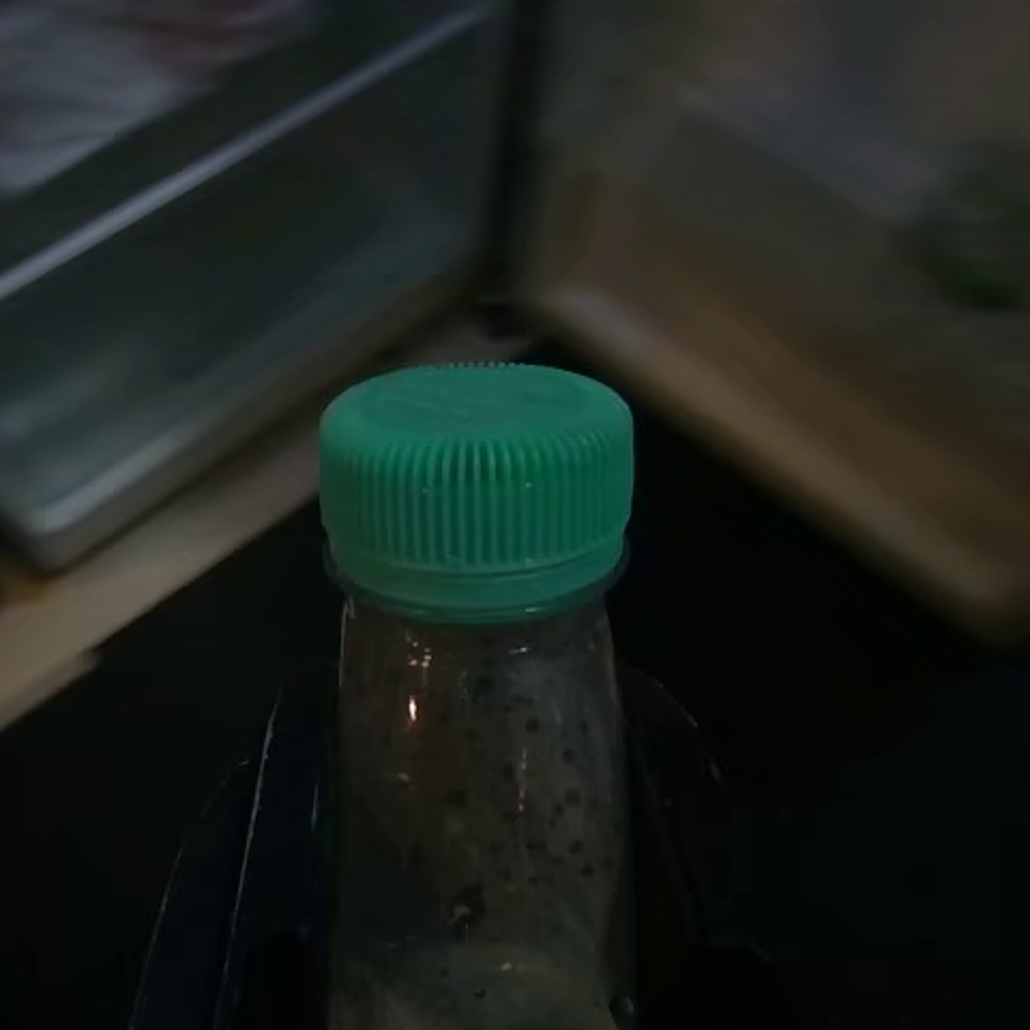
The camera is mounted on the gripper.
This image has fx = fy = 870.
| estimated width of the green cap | 3 cm |
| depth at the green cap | 7 cm |
